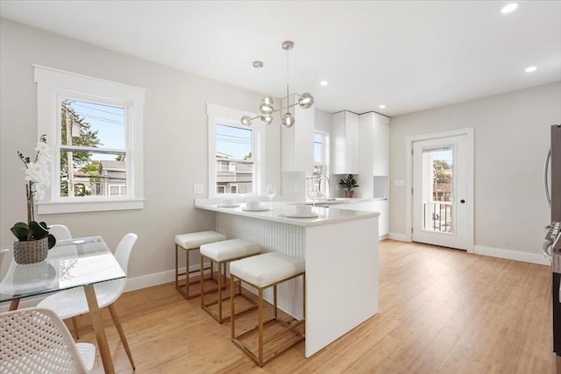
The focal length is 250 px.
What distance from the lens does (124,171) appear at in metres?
3.01

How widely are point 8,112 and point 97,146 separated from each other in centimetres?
73

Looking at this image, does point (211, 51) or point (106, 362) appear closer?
point (106, 362)

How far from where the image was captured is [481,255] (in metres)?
4.31

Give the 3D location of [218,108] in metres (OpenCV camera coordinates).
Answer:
(-0.89, -1.14, 3.62)

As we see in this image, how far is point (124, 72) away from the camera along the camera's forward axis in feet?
9.52

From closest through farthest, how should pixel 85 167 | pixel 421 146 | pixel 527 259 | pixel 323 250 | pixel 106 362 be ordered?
1. pixel 106 362
2. pixel 323 250
3. pixel 85 167
4. pixel 527 259
5. pixel 421 146

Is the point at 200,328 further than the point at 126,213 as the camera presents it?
No

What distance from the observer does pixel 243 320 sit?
228 centimetres

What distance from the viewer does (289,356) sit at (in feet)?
5.92

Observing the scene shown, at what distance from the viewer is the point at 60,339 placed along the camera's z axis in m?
0.84

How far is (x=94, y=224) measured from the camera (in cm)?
271

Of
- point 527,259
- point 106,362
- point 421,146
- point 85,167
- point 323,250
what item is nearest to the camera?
point 106,362

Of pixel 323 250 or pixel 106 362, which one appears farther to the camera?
pixel 323 250

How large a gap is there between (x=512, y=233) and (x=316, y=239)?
4.14 metres

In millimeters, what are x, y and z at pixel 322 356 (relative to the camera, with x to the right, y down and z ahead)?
(298, 1211, 1801)

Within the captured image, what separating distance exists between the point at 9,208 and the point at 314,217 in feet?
9.10

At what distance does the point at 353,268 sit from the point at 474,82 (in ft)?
11.6

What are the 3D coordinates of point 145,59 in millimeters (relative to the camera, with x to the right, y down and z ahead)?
(-1633, -1533, 3035)

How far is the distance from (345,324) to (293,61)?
9.47ft

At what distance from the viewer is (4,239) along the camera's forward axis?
7.55 feet

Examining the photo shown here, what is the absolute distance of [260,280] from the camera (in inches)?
66.9

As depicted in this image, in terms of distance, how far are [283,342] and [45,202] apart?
102 inches
